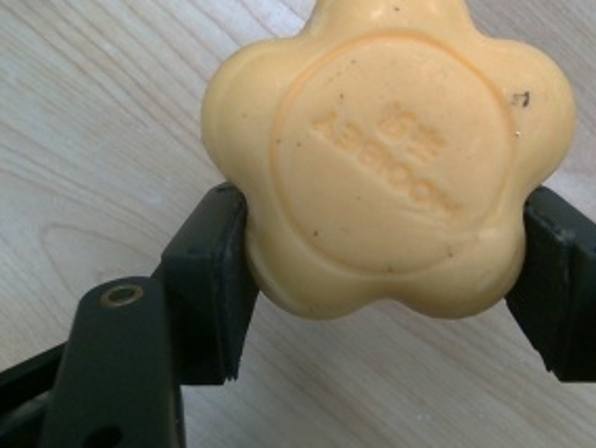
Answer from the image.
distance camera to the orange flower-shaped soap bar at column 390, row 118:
67 millimetres.
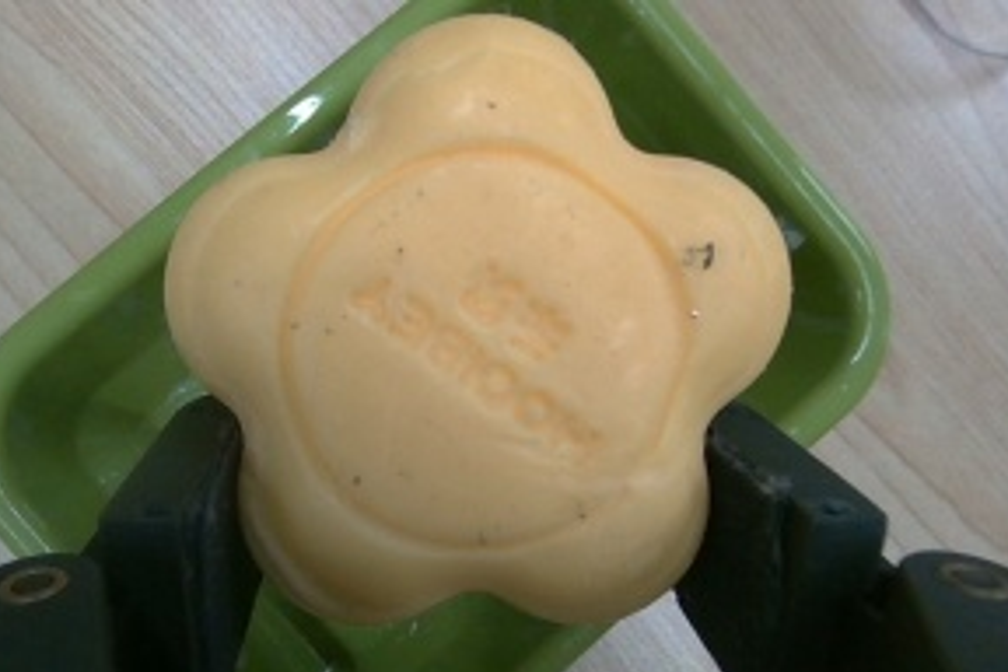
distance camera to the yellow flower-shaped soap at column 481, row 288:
67 millimetres.
